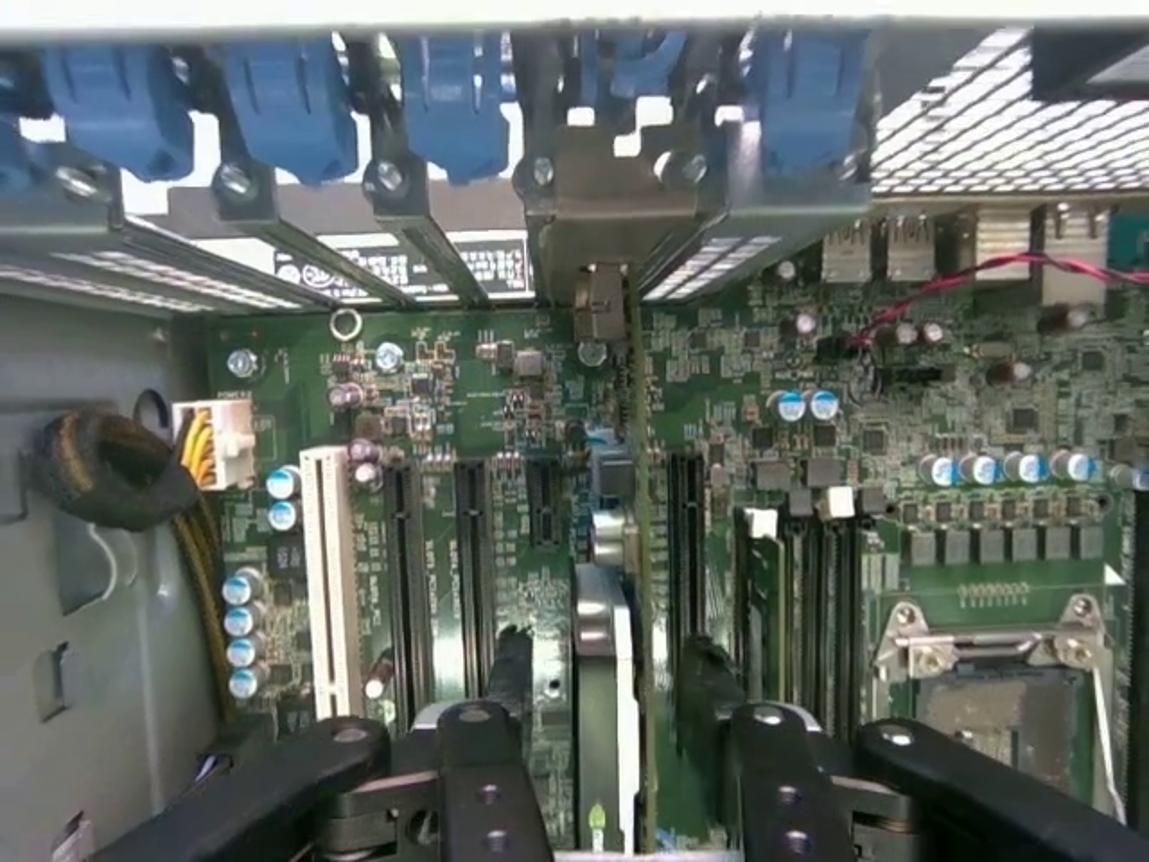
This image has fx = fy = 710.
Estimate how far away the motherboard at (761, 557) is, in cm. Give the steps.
Real size: about 26.5 cm
Opposite edges: (239, 587), (1126, 537)
Apparent size = sqrt((1126 - 239)^2 + (587 - 537)^2) = 888 px
Depth = focal length * real size / apparent size = 710 * 26.5 / 888 = 21.2 cm
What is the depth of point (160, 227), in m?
0.102
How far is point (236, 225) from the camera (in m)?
0.096
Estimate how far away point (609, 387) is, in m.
0.206
